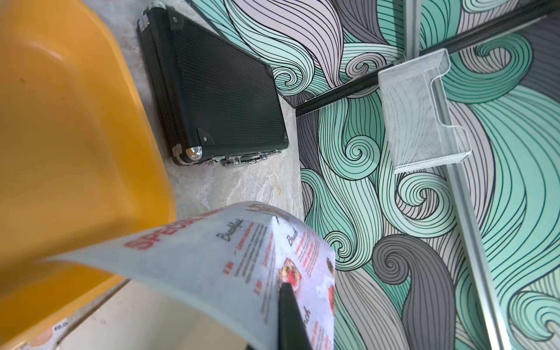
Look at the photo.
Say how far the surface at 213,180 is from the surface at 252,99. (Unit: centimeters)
17 cm.

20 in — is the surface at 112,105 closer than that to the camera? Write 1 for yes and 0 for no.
1

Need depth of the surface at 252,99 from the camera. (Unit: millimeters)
400 mm.

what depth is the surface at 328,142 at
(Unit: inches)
27 in.

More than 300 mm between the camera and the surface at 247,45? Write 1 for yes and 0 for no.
1

